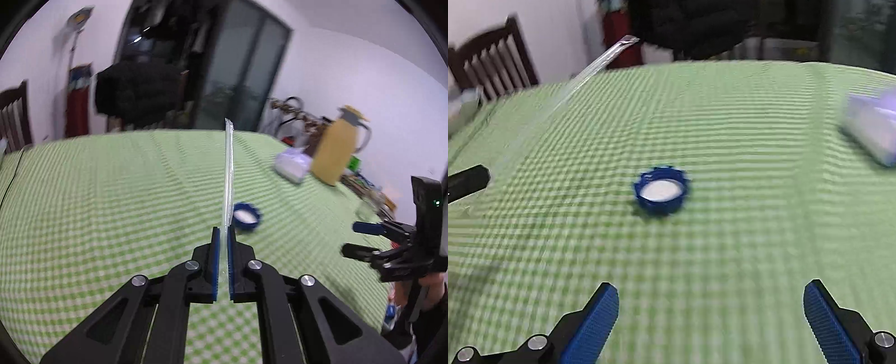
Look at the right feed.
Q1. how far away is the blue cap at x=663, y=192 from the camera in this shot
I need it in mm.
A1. 267

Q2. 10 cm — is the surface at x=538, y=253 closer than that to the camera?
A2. Nope.

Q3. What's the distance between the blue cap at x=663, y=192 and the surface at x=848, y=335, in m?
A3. 0.21

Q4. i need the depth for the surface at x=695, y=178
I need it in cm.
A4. 29

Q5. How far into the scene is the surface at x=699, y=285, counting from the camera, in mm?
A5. 198

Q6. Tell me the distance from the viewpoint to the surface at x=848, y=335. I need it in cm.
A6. 6

